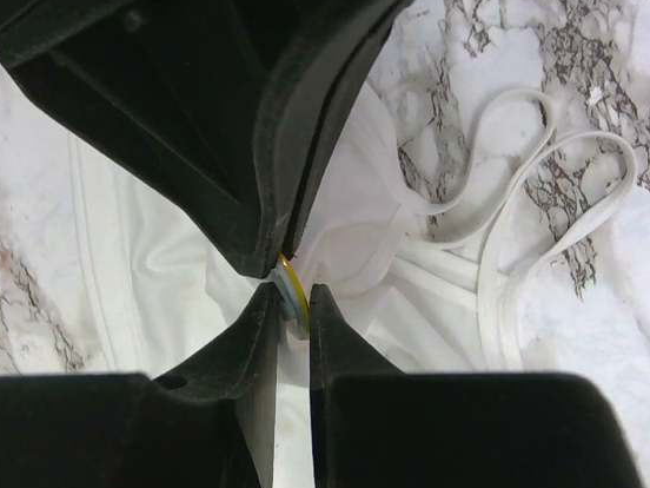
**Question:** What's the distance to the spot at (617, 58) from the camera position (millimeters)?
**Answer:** Roughly 205 mm from the viewpoint.

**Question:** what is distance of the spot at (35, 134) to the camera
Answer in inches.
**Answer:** Close to 9.1 in.

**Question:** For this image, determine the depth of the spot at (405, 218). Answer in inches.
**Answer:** Looks like 8.5 in.

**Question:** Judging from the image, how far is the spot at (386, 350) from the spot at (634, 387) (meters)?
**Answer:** Somewhere around 0.122 m.

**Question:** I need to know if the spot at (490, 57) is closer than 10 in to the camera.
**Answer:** Yes.

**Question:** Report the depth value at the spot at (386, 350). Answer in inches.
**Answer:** Maybe 8.6 in.

